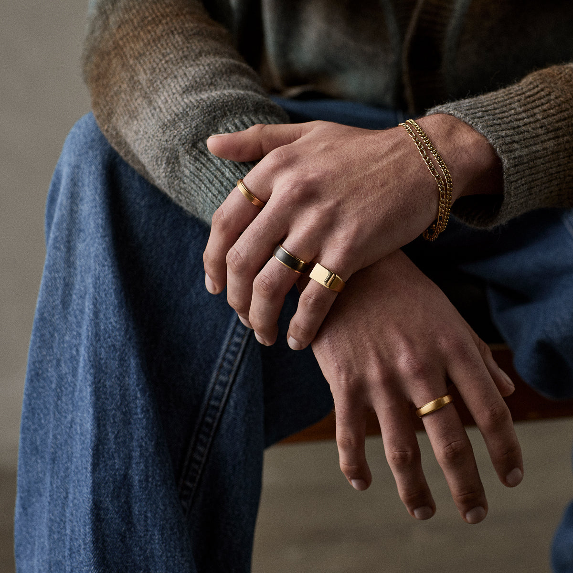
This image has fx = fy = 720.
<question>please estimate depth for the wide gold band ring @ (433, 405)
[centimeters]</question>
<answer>37.9 cm</answer>
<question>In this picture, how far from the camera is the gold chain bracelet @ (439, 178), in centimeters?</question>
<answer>40.0 cm</answer>
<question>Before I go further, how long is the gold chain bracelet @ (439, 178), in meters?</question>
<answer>0.064 m</answer>
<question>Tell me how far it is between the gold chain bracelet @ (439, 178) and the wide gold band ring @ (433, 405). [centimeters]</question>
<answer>12.4 cm</answer>
